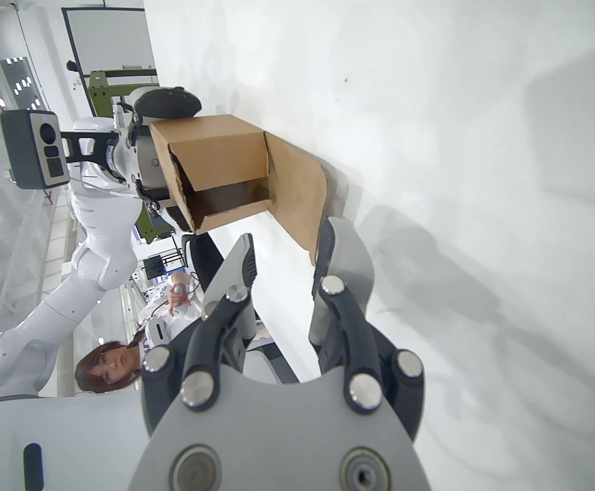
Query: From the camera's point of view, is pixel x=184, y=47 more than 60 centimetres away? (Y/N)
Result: N
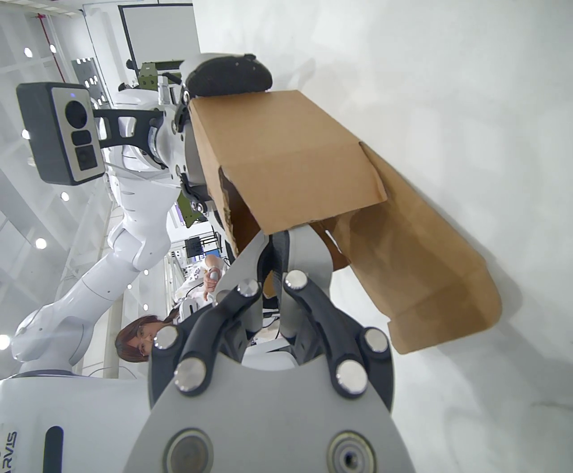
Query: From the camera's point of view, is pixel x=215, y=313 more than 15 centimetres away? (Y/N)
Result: N
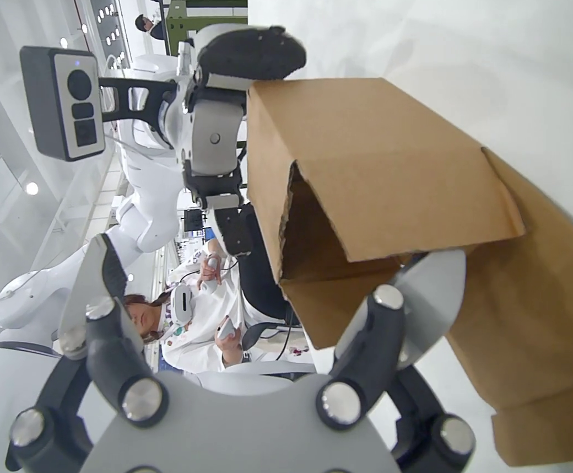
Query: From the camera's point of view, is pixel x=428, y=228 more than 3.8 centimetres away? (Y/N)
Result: Y
